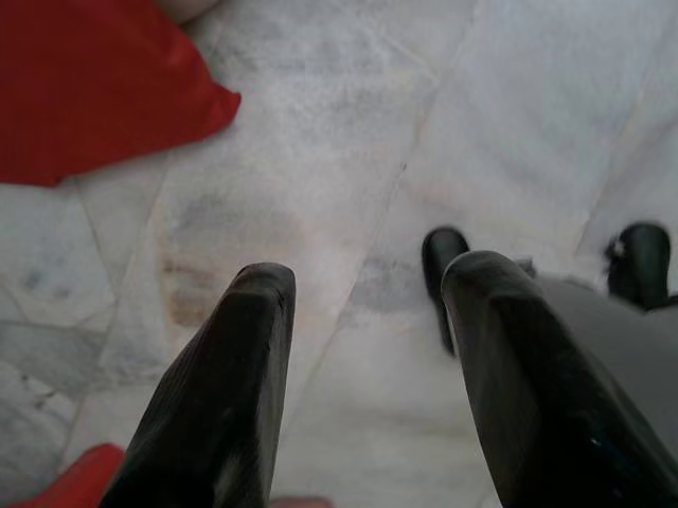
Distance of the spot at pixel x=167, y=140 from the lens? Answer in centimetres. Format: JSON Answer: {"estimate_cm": 57.4}
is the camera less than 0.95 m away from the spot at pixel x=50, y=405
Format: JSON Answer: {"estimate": true}
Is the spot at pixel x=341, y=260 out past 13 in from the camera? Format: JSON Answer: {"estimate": true}
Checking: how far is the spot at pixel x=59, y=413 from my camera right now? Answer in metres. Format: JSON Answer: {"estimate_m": 0.683}
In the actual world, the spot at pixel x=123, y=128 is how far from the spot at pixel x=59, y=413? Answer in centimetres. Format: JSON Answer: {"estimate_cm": 47.4}
